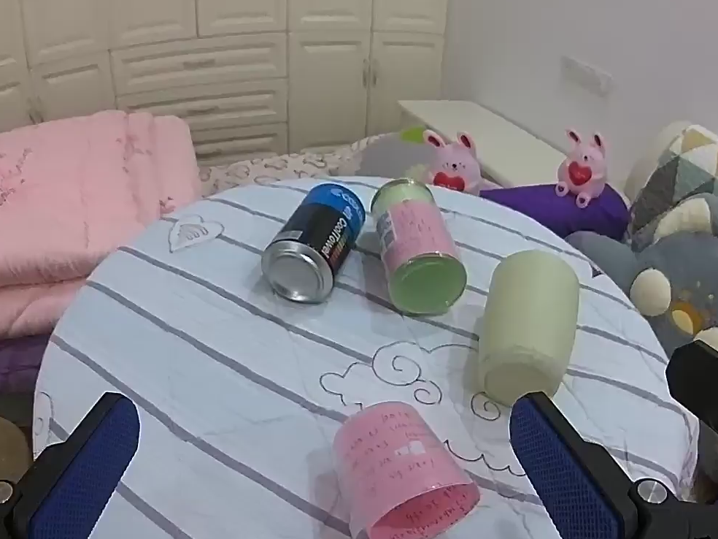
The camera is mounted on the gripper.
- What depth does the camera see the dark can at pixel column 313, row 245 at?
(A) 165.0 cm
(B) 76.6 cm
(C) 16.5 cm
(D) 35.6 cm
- (D) 35.6 cm
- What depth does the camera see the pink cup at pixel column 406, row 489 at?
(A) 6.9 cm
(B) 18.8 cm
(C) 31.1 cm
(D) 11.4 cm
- (B) 18.8 cm
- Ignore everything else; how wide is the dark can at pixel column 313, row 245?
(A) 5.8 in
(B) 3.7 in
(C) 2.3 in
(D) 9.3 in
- (C) 2.3 in
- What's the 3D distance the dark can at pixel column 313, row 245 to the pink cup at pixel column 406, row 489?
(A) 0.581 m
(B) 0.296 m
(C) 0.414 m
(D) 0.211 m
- (D) 0.211 m
